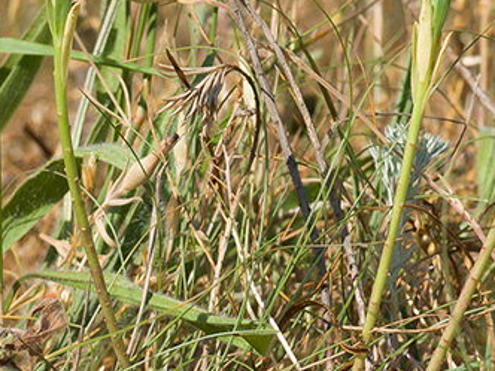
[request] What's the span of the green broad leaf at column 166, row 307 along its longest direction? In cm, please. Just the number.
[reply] 4.8
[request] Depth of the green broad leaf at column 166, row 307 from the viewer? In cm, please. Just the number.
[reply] 39.0
